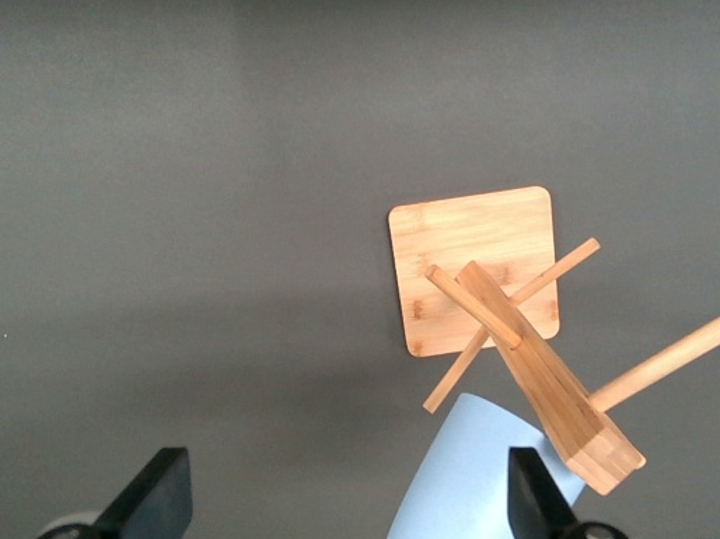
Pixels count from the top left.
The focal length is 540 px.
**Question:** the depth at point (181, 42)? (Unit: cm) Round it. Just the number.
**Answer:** 52

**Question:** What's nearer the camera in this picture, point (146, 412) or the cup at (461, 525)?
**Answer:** cup at (461, 525)

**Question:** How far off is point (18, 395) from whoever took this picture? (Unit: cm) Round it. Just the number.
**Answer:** 60

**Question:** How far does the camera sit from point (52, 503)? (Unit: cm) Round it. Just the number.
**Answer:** 63

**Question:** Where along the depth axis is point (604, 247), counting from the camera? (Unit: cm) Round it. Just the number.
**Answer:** 55

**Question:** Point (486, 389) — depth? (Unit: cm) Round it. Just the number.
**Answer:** 59

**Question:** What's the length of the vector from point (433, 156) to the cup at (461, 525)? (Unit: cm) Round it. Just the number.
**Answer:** 37

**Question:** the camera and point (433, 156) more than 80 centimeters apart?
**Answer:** Nope.

